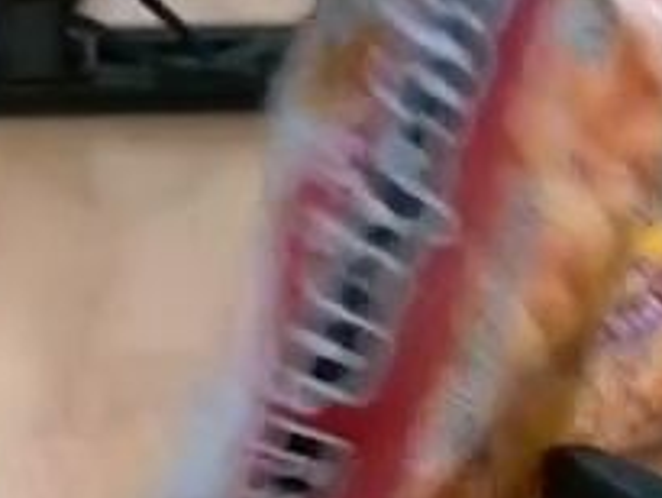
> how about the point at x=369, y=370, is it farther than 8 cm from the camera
yes
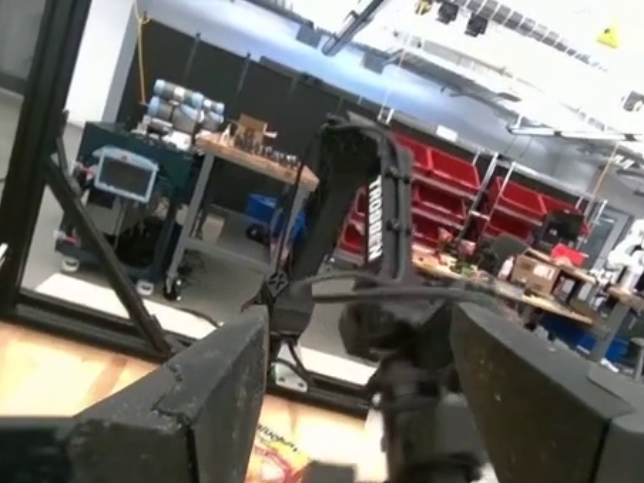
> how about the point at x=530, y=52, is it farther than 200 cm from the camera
yes
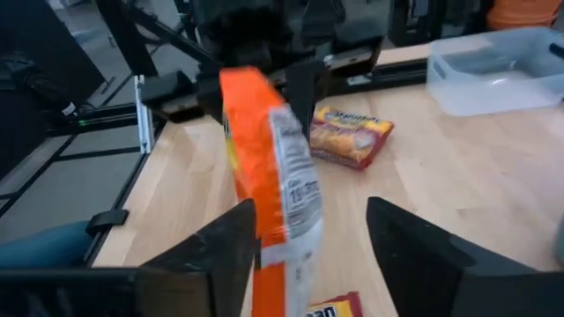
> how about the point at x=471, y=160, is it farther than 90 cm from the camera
no
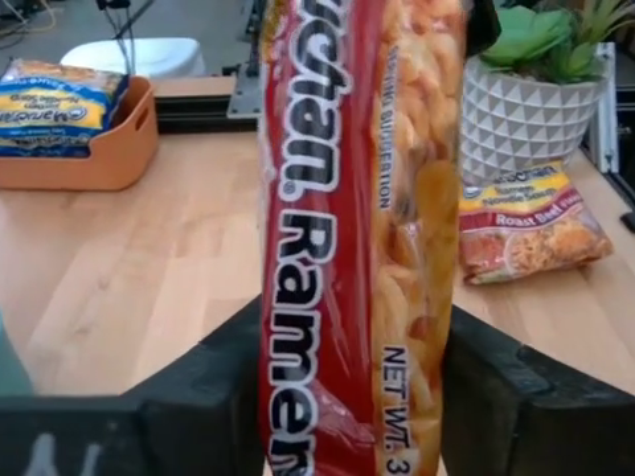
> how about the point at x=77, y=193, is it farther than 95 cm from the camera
no
